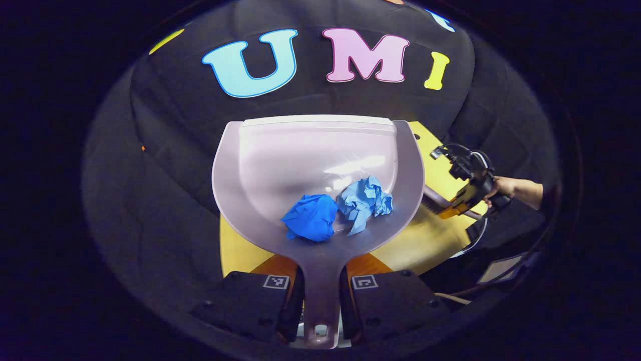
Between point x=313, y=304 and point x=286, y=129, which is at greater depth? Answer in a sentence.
Of point x=313, y=304 and point x=286, y=129, the one sitting further away is point x=286, y=129.

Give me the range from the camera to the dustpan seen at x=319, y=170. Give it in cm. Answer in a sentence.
The distance between the camera and the dustpan seen at x=319, y=170 comes out to 16 centimeters.

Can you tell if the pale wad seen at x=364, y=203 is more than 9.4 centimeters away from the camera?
yep

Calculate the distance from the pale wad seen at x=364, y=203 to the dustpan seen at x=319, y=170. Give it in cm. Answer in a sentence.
The pale wad seen at x=364, y=203 and the dustpan seen at x=319, y=170 are 6 centimeters apart.

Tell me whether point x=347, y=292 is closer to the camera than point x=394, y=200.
yep

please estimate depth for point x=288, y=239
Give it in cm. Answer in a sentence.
The depth at point x=288, y=239 is 13 centimeters.

